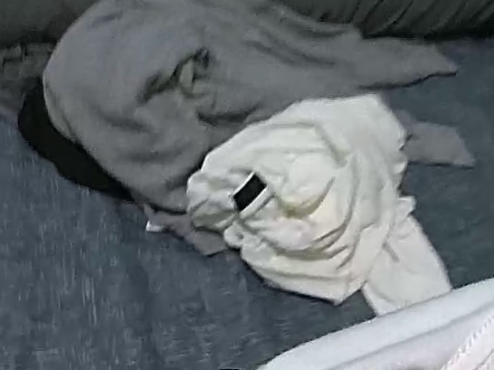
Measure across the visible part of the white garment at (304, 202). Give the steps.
Actual size ~ 19.5 cm
Edge pixels: (278, 114), (335, 302)
Size in the image = sqrt((335 - 278)**2 + (302 - 114)**2) = 196 px
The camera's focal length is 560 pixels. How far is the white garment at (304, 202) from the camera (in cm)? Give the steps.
Distance = focal length * actual size / size in the image = 560 * 19.5 / 196 = 55.7 cm
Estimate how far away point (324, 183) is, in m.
0.523
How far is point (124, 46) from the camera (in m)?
0.533
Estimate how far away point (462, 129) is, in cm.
75.0
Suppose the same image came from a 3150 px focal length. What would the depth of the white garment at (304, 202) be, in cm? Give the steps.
Distance = focal length * actual size / size in the image = 3150 * 19.5 / 196 = 313.4 cm
